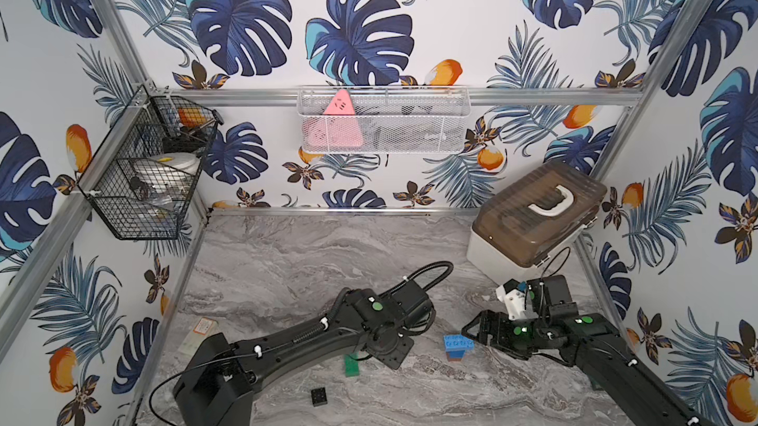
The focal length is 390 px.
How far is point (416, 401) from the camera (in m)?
0.867
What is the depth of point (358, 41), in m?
0.867
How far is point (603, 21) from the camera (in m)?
0.837
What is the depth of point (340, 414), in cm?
85.3
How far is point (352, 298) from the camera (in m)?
0.583
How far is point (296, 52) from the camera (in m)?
0.893
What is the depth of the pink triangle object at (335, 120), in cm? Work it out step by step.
Opposite edges: (335, 92), (335, 147)
Real size ≈ 12.2 cm
Size in the image = 147 - 92 = 55 px
Depth = focal length · real size / size in the image = 390 · 12.2 / 55 = 86.5 cm
